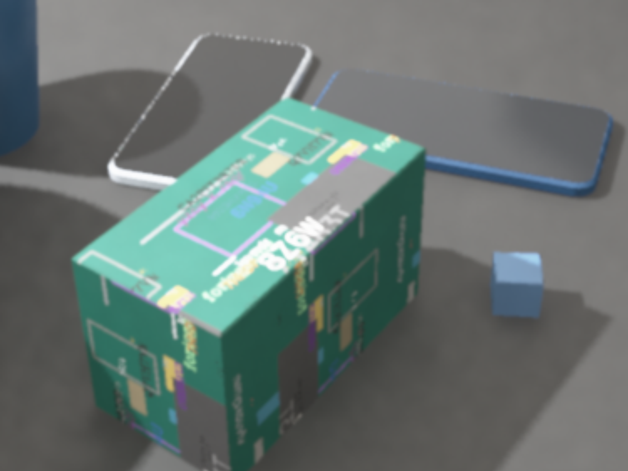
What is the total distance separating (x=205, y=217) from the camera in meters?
0.439

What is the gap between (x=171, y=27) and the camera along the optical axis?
2.333ft

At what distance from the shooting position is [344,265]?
1.473 feet

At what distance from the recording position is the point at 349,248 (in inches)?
17.61

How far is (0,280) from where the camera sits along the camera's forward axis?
0.529 m

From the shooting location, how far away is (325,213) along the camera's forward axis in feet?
1.443

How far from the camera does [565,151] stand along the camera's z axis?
591 mm

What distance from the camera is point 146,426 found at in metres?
0.452

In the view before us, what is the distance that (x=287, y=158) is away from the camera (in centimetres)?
46.8
